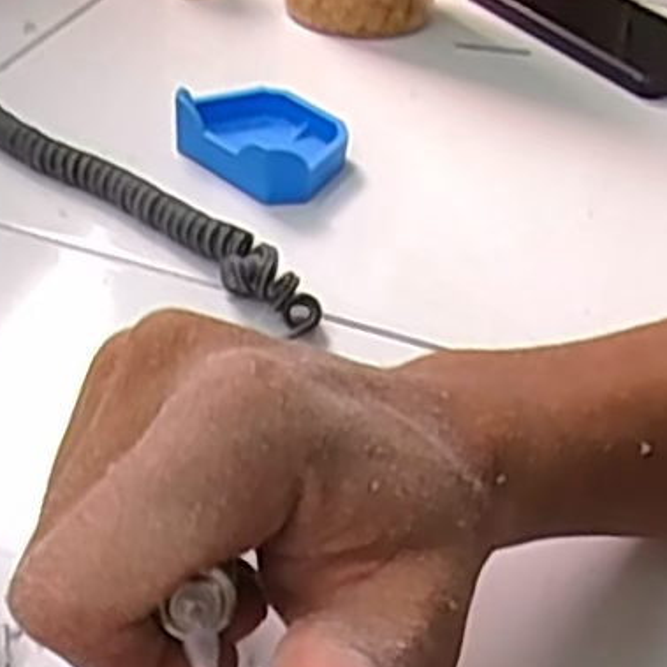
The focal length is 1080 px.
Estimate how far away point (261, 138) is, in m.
0.49
